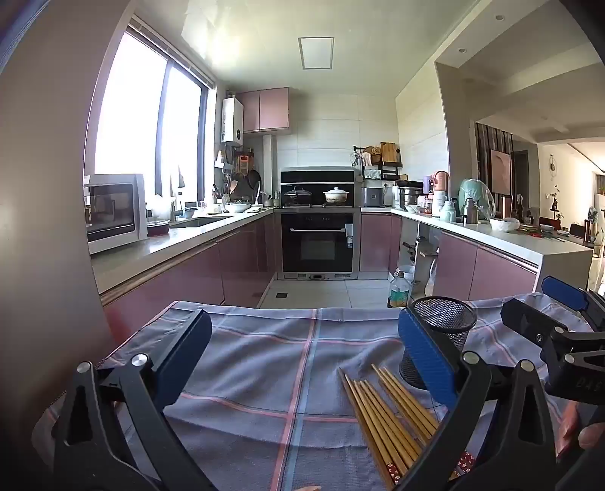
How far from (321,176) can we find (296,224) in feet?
2.38

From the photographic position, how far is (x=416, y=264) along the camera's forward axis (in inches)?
68.04

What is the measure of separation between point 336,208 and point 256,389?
87.14 inches

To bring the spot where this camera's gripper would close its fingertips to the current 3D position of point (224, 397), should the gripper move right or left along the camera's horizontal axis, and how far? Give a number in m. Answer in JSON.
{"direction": "left", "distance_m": 0.094}

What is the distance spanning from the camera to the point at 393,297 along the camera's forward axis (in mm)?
1762

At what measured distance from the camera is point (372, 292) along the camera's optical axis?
2.19 metres

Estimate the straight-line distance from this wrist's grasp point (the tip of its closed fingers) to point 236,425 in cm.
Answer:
17.7

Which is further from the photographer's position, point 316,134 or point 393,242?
point 316,134

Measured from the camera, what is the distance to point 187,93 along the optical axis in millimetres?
1658

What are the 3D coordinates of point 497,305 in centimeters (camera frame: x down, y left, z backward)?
(13.8, -43.0, -37.0)

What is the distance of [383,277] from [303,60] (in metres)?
2.43

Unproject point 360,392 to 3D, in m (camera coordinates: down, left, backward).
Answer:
(0.177, -0.066, -0.230)

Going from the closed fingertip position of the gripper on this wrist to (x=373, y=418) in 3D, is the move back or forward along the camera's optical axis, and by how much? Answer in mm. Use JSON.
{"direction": "forward", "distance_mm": 57}

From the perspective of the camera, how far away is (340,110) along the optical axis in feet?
8.56

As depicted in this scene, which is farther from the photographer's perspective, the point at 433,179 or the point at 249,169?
the point at 249,169

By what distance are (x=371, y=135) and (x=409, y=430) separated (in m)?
3.05

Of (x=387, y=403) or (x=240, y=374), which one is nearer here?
(x=387, y=403)

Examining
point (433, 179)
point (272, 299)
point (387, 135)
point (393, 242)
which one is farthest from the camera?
point (387, 135)

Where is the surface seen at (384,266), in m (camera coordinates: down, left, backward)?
(0.252, -0.880, -2.454)

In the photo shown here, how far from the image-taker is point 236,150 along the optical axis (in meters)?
2.61

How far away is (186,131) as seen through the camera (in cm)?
181.1

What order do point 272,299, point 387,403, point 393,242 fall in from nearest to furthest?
1. point 387,403
2. point 272,299
3. point 393,242

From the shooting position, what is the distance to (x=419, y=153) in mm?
2114

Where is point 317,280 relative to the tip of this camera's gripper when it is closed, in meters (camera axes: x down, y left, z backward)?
(0.367, -0.146, -2.385)

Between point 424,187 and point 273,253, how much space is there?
1.65m

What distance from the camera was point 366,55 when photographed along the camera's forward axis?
155.6 centimetres

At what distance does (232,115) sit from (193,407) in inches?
102.93
